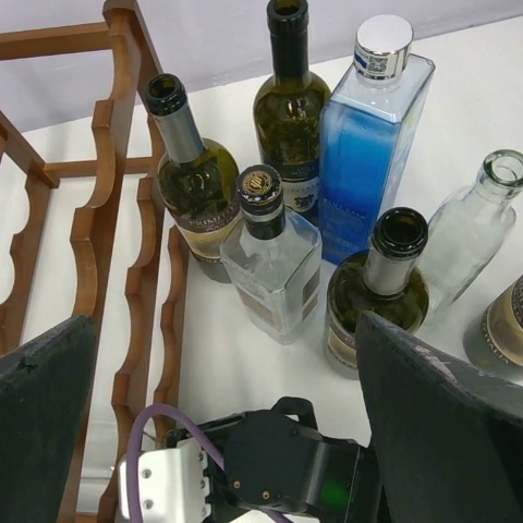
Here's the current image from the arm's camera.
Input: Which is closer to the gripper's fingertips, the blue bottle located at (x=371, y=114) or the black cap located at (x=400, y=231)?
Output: the black cap
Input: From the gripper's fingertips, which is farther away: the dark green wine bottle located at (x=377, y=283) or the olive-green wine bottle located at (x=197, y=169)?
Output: the olive-green wine bottle
